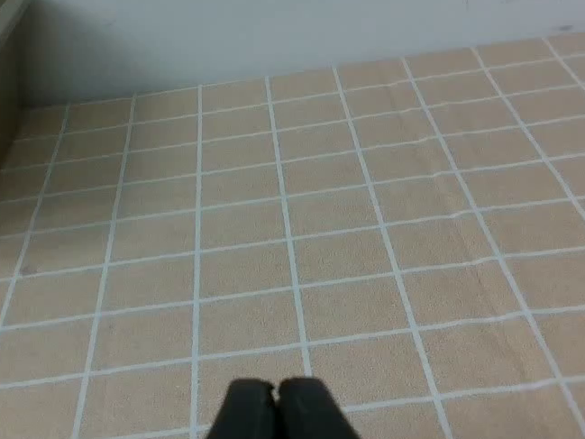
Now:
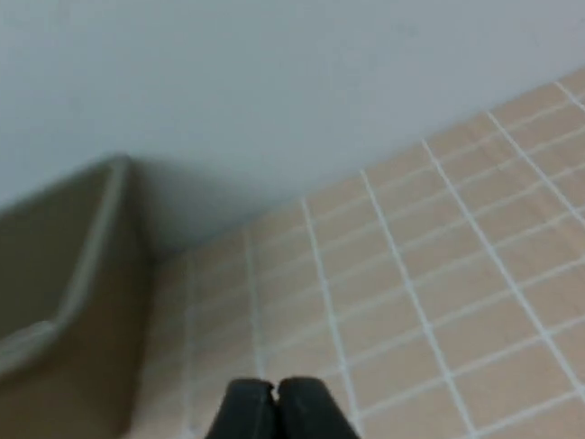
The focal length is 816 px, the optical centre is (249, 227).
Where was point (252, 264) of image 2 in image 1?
[130, 135]
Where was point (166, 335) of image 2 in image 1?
[20, 180]
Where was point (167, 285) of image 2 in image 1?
[34, 131]
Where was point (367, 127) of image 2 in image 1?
[284, 35]
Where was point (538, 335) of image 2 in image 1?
[389, 272]
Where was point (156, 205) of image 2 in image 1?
[46, 46]
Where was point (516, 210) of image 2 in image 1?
[402, 154]
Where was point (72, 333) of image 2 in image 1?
out of view
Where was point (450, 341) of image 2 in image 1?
[305, 256]
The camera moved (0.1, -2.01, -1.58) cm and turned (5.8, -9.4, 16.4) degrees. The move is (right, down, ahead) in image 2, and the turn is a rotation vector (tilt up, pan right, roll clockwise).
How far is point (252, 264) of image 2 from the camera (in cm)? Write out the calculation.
Match in image 1: (130, 135)
Lens distortion: small
Corrected for the turn = (130, 135) rotated by (-5.8, 9.4, -16.4) degrees = (254, 235)
Disparity in y = 235 - 264 = -29 px
Pixels from centre = 235 - 227 = 8 px
Depth = (focal length * move down - pixels from centre * move ahead) / disparity = (816 * (-2.01) - 8 * (-1.58)) / (-29) = (-1640.16 - (-12.64)) / (-29) = -1627.52 / (-29) = 56.1 cm
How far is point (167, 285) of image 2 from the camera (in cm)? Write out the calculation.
Match in image 1: (34, 131)
Lens distortion: small
Corrected for the turn = (34, 131) rotated by (-5.8, 9.4, -16.4) degrees = (165, 258)
Disparity in y = 258 - 285 = -27 px
Pixels from centre = 258 - 227 = 31 px
Depth = (focal length * move down - pixels from centre * move ahead) / disparity = (816 * (-2.01) - 31 * (-1.58)) / (-27) = (-1640.16 - (-48.98)) / (-27) = -1591.18 / (-27) = 58.9 cm
